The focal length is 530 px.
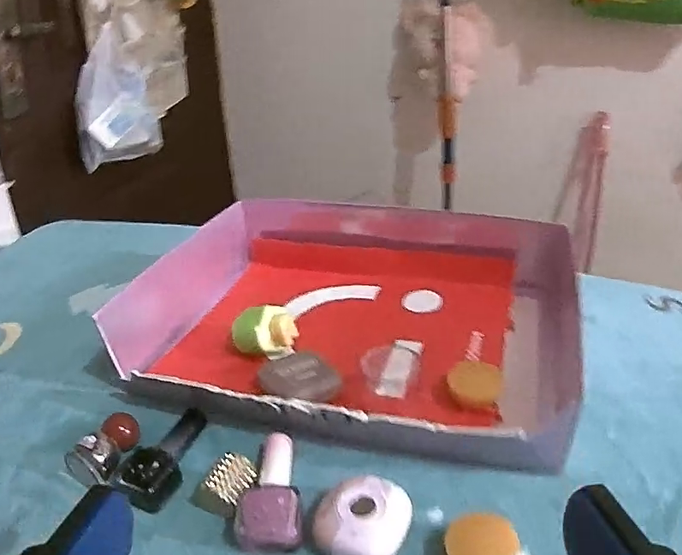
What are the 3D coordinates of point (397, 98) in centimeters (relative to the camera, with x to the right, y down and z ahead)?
(14.8, -48.0, 134.5)

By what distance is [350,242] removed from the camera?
49.6cm

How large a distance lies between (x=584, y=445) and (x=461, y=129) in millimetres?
1154

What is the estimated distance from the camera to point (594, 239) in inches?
51.72

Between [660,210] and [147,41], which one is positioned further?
[660,210]

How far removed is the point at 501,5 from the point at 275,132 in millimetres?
739

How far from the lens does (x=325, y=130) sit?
1.46m

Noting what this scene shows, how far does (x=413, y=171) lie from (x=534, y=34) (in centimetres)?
50.8

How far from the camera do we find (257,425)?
0.33 meters

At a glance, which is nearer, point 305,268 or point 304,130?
point 305,268

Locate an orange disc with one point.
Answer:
(480,544)

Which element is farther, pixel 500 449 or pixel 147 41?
pixel 147 41

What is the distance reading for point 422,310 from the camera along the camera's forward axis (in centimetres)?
43.7

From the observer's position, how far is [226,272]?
1.637ft

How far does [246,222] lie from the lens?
0.52 meters

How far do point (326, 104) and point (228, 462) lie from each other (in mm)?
1290

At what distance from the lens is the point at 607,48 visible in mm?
1078

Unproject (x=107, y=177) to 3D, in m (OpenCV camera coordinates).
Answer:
(-0.540, -0.243, 1.123)
